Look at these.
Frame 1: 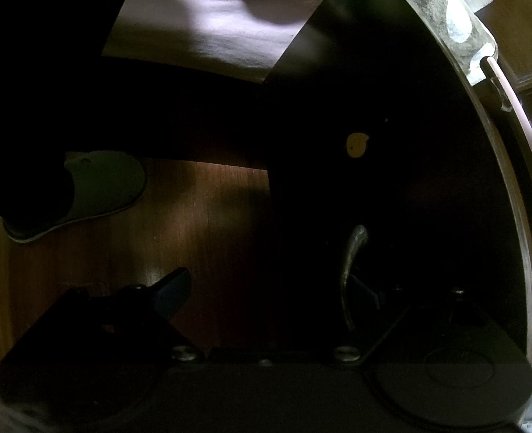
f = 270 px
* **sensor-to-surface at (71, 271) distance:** 293 mm
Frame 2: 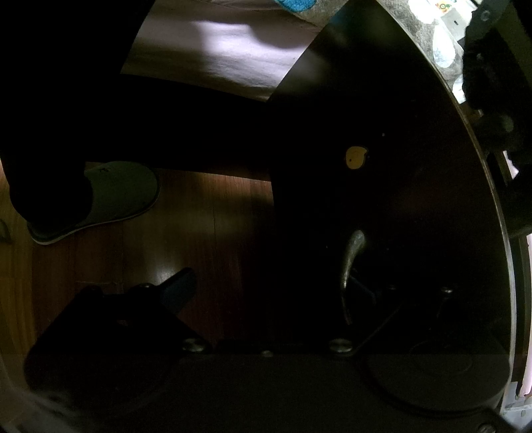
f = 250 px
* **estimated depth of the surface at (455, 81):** 309 mm
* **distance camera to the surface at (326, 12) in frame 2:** 209 mm
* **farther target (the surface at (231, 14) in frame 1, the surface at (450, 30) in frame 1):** the surface at (450, 30) in frame 1
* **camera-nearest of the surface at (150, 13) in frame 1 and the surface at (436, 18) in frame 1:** the surface at (150, 13) in frame 1
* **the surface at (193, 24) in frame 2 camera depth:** 185 mm
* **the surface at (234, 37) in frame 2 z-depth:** 212 mm
